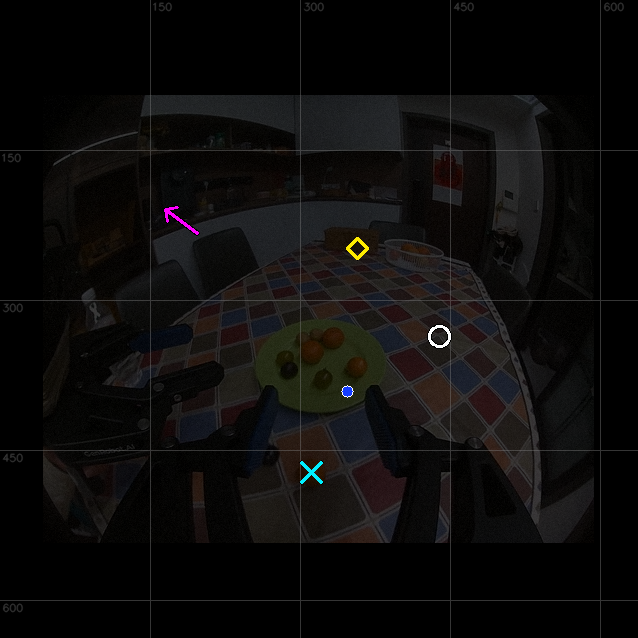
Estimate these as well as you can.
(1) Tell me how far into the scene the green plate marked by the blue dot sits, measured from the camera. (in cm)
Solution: Approx. 31.0 centimeters.
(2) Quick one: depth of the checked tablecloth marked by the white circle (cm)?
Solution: Approx. 42.8 centimeters.
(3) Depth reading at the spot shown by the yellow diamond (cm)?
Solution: Approx. 93.4 centimeters.
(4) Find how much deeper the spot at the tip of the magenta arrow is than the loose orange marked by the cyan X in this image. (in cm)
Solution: Approx. 73.5 centimeters.
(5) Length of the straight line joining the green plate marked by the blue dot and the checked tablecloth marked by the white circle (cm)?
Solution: Approx. 26.7 centimeters.
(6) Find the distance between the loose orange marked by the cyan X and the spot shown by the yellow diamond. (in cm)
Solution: Approx. 93.3 centimeters.
